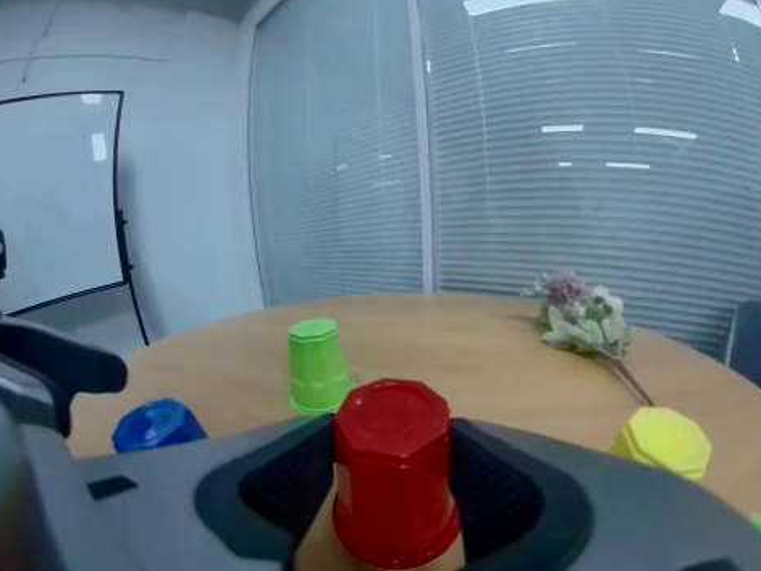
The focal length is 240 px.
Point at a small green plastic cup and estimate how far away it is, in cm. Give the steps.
Pixel: (320, 380)
Edges: (290, 367), (347, 366)
Span in the image = sqrt((347 - 290)^2 + (367 - 366)^2) = 57 px
Physical span ≈ 5.4 cm
Depth = focal length * physical span / span in the image = 240 * 5.4 / 57 = 22.7 cm
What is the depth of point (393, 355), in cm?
33.8
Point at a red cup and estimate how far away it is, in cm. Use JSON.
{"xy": [396, 516], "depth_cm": 7.9}
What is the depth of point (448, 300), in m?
0.624
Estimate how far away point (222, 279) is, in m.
1.230
